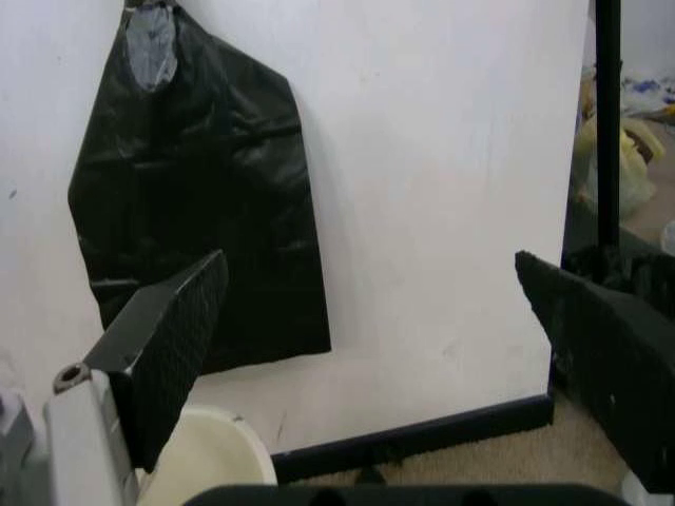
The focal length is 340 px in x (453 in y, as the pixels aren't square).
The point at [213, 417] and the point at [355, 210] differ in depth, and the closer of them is the point at [213, 417].
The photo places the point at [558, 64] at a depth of 43.4cm.
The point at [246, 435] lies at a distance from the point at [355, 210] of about 25.3cm.
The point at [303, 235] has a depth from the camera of 43.2cm.
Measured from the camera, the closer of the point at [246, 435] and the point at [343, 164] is the point at [246, 435].
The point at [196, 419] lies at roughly 37.1cm from the camera.
